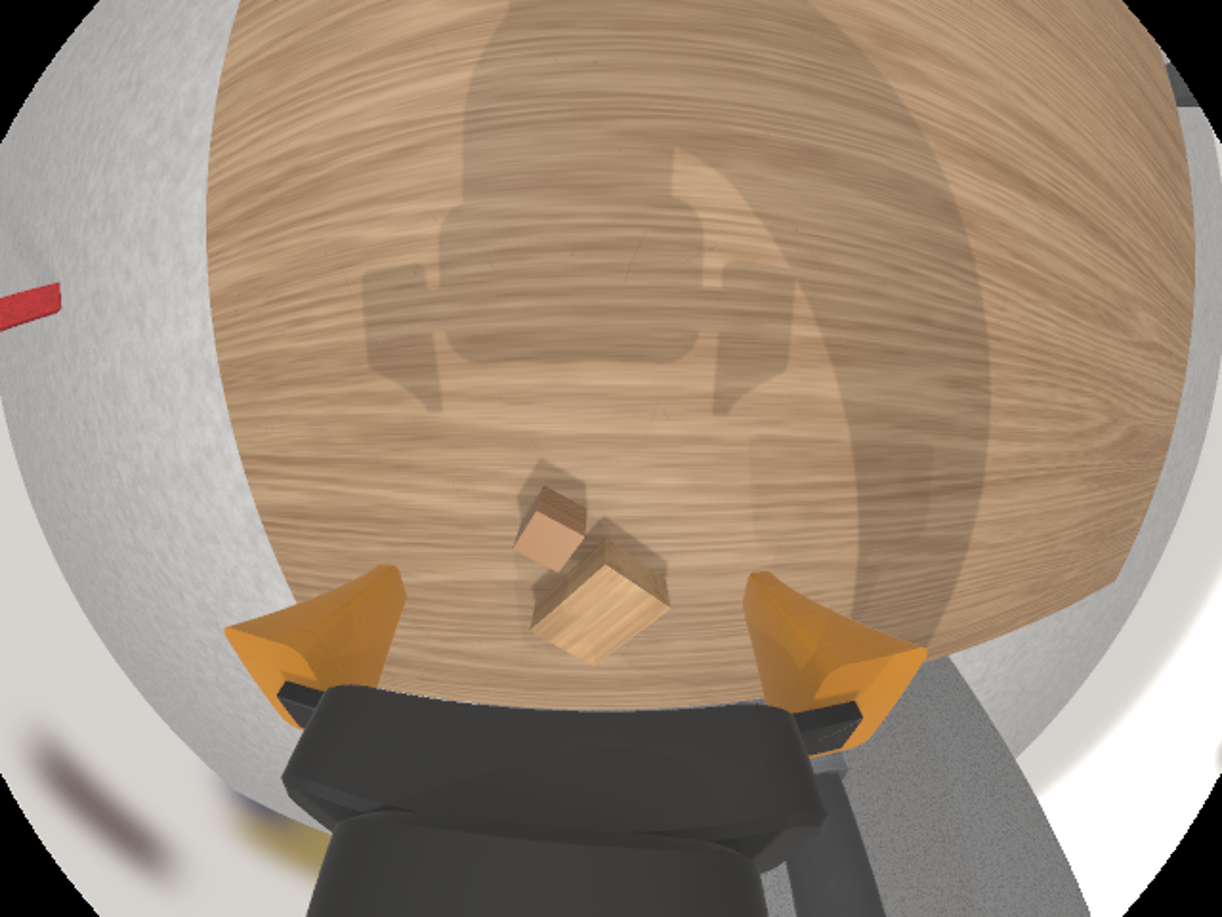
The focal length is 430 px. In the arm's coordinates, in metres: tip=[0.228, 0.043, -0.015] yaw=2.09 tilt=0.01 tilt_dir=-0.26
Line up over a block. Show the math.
Block: pixel (550, 530)
Spot straight below the gripper: (581, 488)
Offset right in the image ≈ -0.011 m
Offset up in the image ≈ -0.007 m
Image right, in the arm's axes = (cos(yaw), sin(yaw)) = (cos(2.09), sin(2.09)) = (-0.496, 0.868)
Image up, in the arm's axes = (-sin(yaw), cos(yaw)) = (-0.868, -0.496)
Move = offset right × image right + offset up × image up = -0.011 × (-0.496, 0.868) + (-0.007) × (-0.868, -0.496) = (0.012, -0.006) m
Target = tip + move = (0.228, 0.043) + (0.012, -0.006) = (0.240, 0.037) m
Distance to move = √(0.012² + (-0.006)²) = 0.013 m
Already lined up (within 0.02 m)? 0.013 < 0.02, so yes
